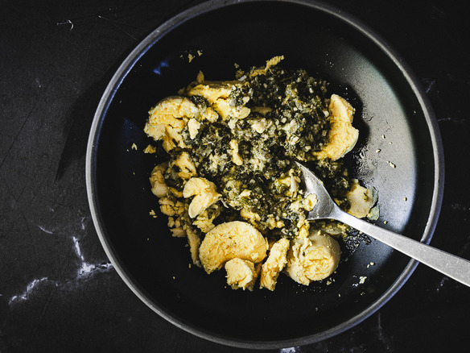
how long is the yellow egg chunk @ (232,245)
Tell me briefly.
It measures roughly 50 mm.

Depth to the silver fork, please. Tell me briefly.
Its depth is about 311 mm.

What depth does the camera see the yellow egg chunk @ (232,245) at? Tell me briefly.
That's 338 mm.

